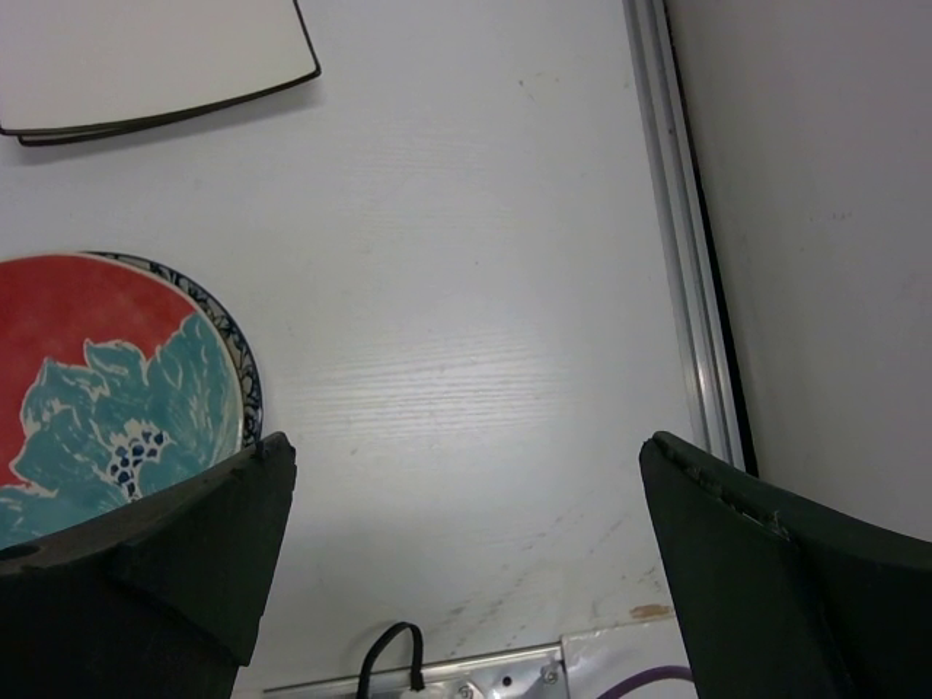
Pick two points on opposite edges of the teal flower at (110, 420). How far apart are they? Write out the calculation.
True span: about 12.9 cm
Endpoints: (15, 460), (233, 371)
Apparent span = sqrt((233 - 15)^2 + (460 - 371)^2) = 235 px
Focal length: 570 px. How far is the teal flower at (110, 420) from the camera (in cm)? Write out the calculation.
Depth = focal length * true span / apparent span = 570 * 12.9 / 235 = 31.3 cm
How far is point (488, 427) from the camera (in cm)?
42.4
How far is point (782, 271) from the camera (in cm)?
45.2
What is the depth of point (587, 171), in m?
0.481
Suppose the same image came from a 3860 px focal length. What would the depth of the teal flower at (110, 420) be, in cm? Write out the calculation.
Depth = focal length * true span / apparent span = 3860 * 12.9 / 235 = 211.9 cm
